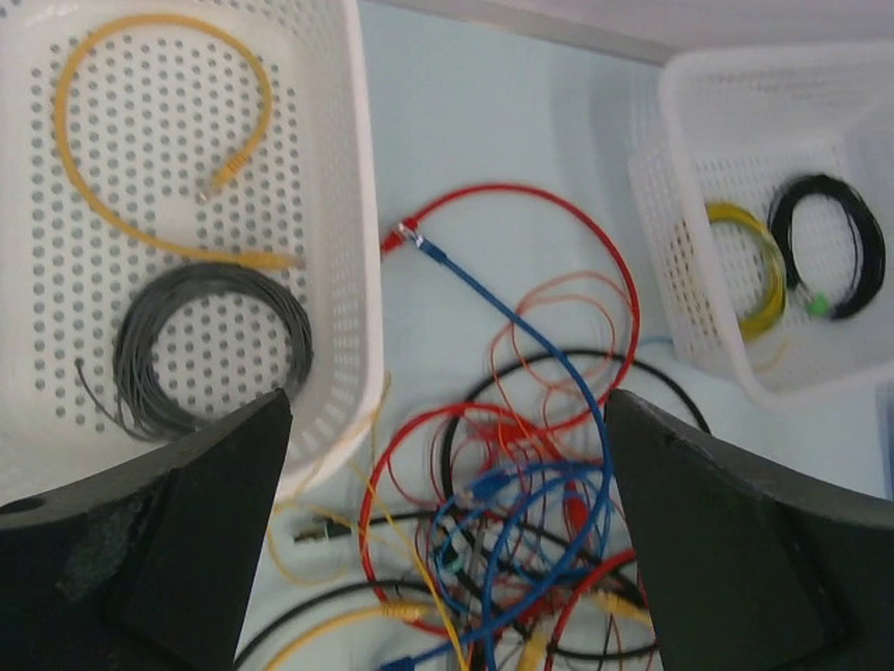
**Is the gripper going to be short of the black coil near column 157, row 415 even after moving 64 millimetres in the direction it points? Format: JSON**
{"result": true}

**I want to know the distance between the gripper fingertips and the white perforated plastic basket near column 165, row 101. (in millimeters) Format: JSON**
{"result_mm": 349}

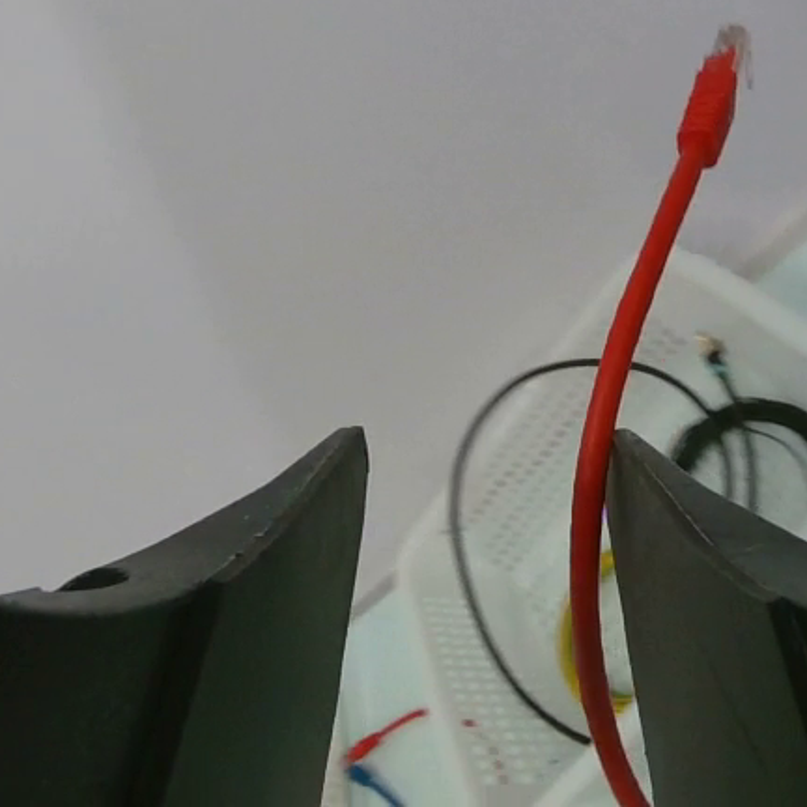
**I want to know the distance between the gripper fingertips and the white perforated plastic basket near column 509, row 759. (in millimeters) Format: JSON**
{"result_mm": 405}

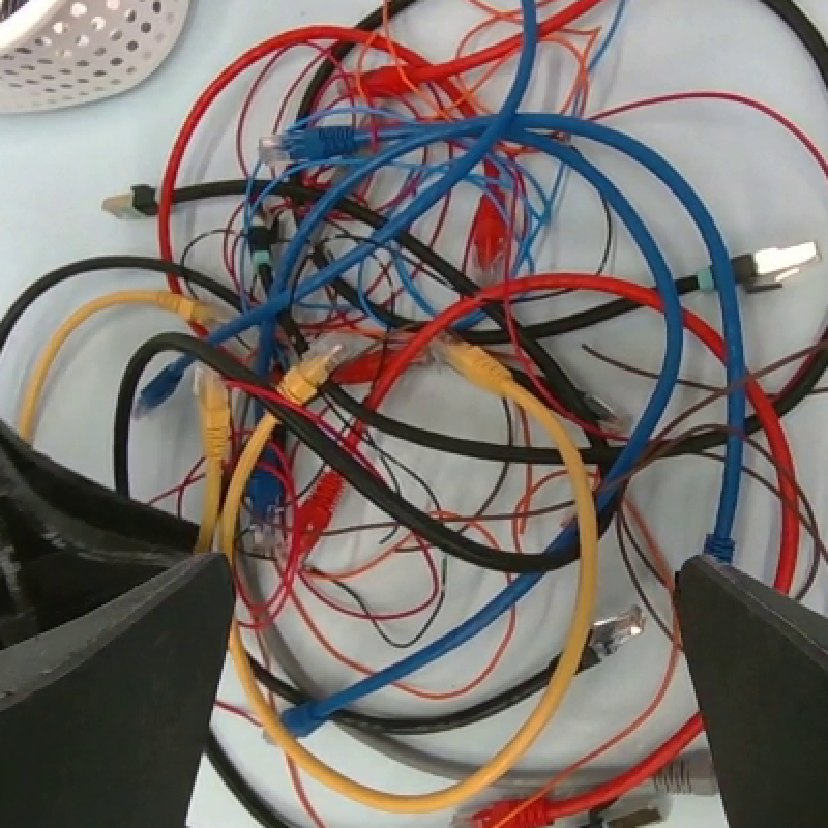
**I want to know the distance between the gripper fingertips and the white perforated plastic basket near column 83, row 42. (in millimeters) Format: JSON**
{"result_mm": 372}

